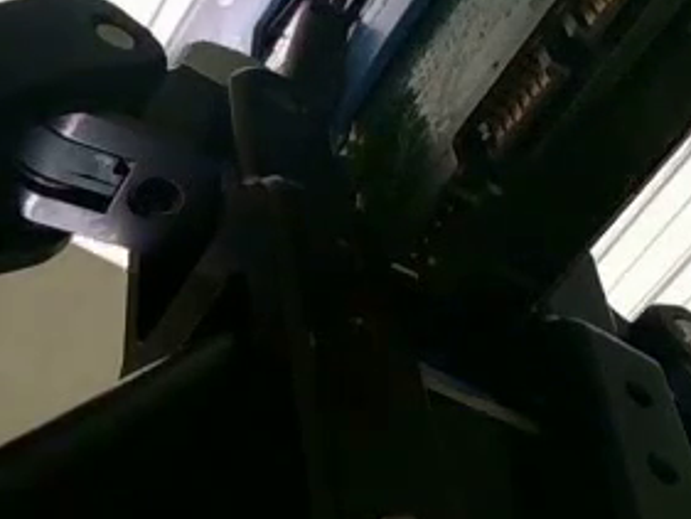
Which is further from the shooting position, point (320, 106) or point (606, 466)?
point (320, 106)

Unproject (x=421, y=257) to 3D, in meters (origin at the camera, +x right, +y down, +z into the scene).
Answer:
(0.008, 0.000, 0.108)

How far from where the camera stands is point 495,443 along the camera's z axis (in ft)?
0.321

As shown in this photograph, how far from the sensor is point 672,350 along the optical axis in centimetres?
11.9

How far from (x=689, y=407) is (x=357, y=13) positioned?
7.3 cm

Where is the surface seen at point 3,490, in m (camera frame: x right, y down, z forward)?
(-0.023, 0.016, 0.069)

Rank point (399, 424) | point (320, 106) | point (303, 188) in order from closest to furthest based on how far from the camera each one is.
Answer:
point (399, 424) < point (303, 188) < point (320, 106)

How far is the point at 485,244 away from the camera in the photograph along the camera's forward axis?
0.107 m

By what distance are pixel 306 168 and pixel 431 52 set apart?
0.024 m

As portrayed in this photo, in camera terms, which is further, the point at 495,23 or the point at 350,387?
the point at 495,23

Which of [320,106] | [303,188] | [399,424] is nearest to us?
[399,424]

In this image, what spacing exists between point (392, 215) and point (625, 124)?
1.14 inches

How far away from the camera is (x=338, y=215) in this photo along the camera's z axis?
0.103 meters

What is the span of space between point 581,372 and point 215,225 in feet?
0.146

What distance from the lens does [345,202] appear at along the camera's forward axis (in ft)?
0.349

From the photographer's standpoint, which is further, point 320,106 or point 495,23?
point 320,106

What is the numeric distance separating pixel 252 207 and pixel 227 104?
0.026 metres

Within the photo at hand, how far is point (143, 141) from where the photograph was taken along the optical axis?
107 millimetres

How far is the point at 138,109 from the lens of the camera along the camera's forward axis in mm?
111

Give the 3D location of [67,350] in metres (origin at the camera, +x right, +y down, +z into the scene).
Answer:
(-0.448, 0.143, 1.600)

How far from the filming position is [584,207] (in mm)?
104

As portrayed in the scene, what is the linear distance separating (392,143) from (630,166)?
0.101 feet

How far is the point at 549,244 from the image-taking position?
0.351ft
